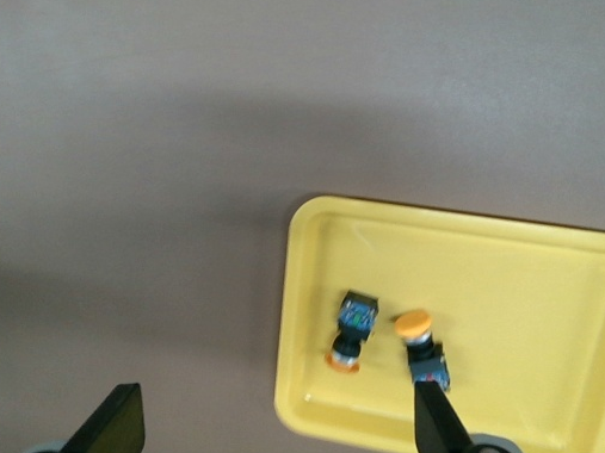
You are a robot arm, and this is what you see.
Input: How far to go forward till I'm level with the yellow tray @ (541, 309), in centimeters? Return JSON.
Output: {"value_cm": 28.0}
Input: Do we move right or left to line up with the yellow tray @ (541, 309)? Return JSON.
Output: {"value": "right"}
